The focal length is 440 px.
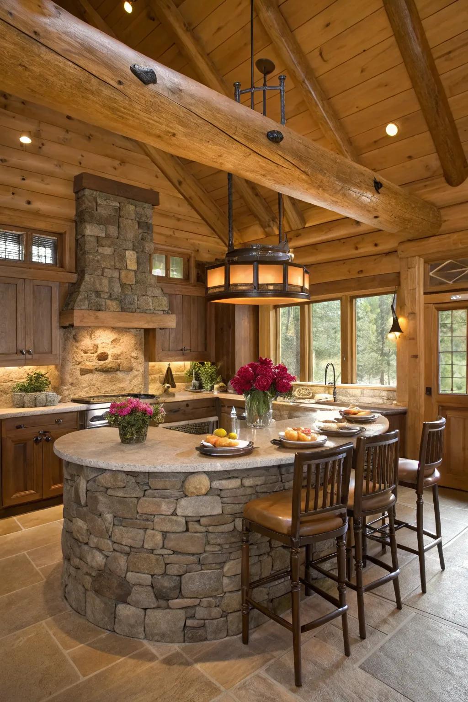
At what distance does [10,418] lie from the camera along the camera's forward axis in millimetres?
4469

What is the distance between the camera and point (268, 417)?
360cm

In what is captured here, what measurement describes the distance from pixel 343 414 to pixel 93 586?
2294 mm

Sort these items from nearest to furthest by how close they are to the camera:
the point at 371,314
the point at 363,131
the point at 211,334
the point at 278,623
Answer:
1. the point at 278,623
2. the point at 363,131
3. the point at 371,314
4. the point at 211,334

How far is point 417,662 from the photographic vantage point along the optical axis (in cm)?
230

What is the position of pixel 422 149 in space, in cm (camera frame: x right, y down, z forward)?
(208, -222, 489)

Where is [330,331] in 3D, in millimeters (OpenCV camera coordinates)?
(1425, -295, 6570)

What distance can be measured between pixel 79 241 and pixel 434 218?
426 cm

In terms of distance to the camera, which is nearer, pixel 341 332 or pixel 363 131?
pixel 363 131

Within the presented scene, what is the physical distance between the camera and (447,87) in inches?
168

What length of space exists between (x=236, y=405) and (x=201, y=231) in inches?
114

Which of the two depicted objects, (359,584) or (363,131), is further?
(363,131)

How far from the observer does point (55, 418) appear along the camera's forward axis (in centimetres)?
480

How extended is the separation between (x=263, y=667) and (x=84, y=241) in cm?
480

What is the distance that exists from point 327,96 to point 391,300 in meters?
2.58

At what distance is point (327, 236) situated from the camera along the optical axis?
6.22 meters

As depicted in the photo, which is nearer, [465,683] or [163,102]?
[465,683]

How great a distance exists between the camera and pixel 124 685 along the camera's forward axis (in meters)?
2.15

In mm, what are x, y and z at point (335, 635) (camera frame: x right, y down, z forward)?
(581, 1631, 2547)

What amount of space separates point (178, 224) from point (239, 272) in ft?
13.6

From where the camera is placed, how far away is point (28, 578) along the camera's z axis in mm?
3213

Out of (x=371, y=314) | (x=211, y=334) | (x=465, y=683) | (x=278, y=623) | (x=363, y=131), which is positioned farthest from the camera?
(x=211, y=334)

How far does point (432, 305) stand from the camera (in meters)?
5.39
